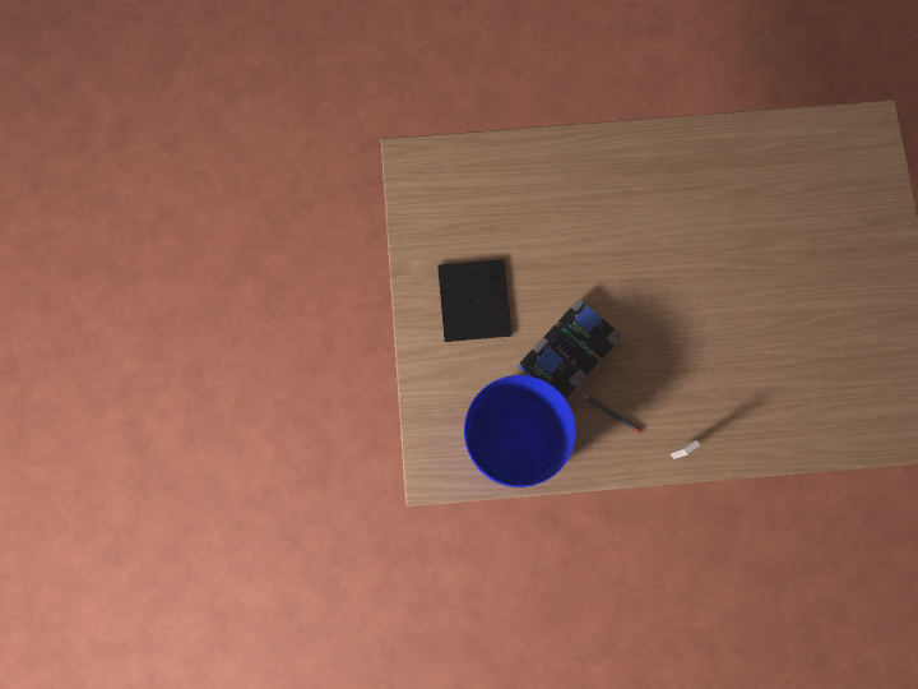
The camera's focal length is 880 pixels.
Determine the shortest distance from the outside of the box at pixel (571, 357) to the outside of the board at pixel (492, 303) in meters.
roughly 0.034 m

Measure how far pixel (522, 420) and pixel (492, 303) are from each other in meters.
roughly 0.162 m

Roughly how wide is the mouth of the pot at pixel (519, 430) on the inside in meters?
roughly 0.130 m

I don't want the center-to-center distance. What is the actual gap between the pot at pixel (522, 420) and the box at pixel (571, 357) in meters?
roughly 0.014 m

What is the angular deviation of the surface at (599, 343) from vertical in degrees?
roughly 90 deg

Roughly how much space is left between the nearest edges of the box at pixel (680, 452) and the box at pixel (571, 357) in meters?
roughly 0.148 m

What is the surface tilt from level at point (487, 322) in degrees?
roughly 0 deg

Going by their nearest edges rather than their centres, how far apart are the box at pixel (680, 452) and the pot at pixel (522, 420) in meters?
roughly 0.140 m

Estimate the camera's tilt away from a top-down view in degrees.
roughly 12 deg

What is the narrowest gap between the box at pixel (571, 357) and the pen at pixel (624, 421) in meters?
roughly 0.011 m

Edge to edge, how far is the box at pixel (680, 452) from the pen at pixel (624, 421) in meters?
roughly 0.048 m

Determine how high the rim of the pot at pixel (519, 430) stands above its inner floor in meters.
roughly 0.112 m

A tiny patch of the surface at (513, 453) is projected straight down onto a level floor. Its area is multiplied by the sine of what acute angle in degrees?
roughly 90 deg

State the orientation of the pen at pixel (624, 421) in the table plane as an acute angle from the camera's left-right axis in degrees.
roughly 33 deg

